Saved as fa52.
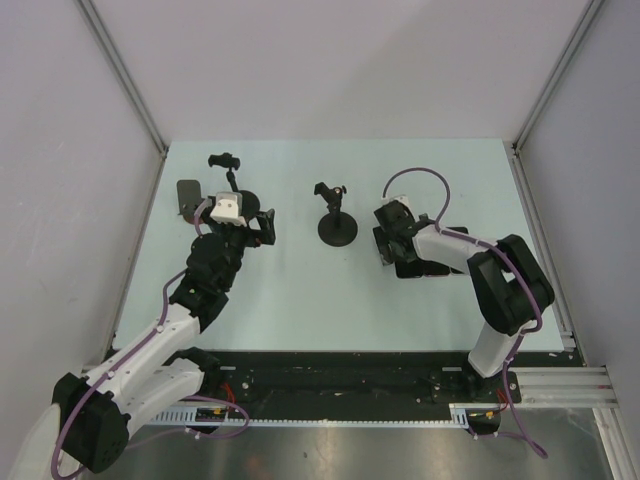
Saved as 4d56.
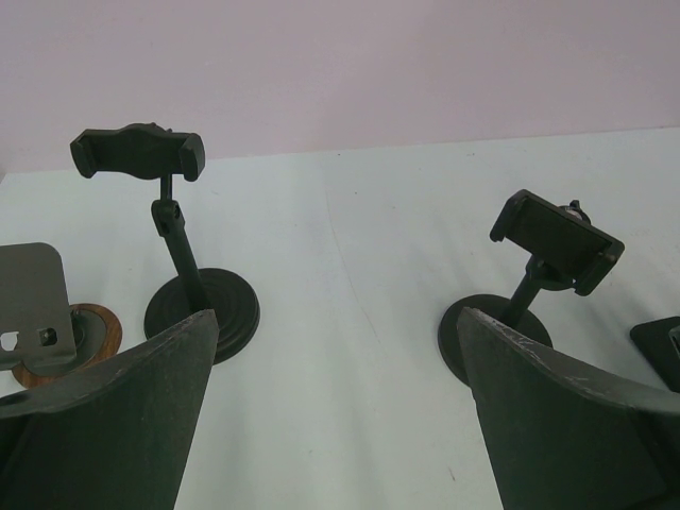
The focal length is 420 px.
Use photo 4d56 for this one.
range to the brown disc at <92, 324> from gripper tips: 35.7 cm.
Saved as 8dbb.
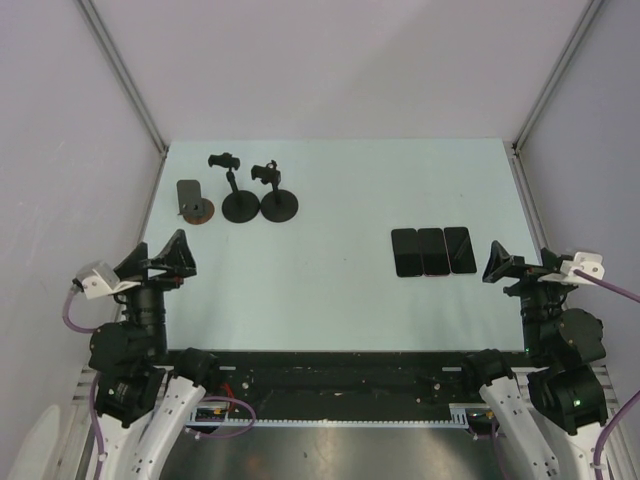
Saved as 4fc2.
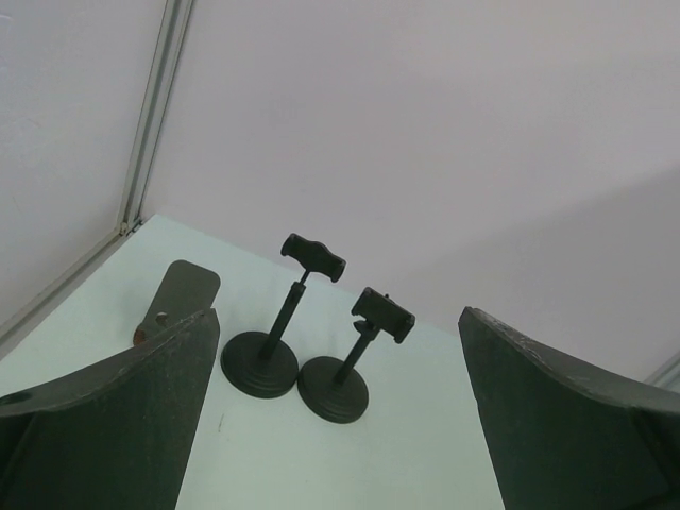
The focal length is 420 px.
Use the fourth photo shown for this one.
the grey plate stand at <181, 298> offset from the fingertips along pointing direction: 20.9 cm.
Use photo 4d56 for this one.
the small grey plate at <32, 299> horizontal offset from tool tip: 24.9 cm left.
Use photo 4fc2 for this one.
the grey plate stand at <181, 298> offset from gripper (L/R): 20.0 cm left.
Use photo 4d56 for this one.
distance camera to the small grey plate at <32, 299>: 33.2 cm.
